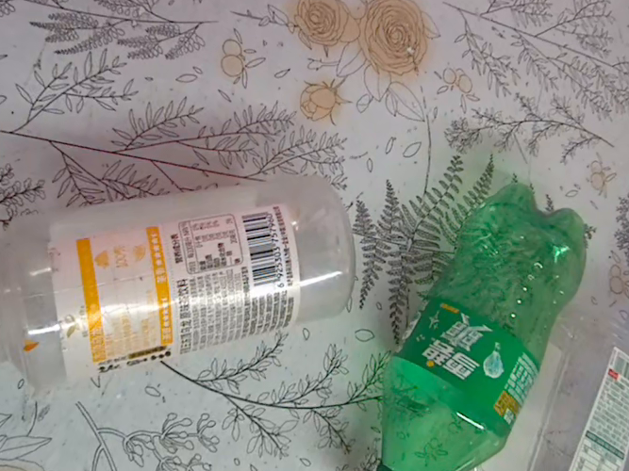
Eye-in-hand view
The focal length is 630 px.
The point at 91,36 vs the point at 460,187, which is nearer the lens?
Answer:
the point at 91,36
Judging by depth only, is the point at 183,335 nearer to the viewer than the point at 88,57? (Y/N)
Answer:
Y
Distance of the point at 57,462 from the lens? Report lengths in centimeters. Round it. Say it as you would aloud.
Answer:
twenty-seven centimetres
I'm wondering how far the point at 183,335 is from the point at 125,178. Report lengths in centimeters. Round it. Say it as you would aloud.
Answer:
eight centimetres
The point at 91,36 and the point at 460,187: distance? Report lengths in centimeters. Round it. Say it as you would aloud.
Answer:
nineteen centimetres
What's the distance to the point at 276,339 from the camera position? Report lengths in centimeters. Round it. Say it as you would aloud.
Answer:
thirty centimetres
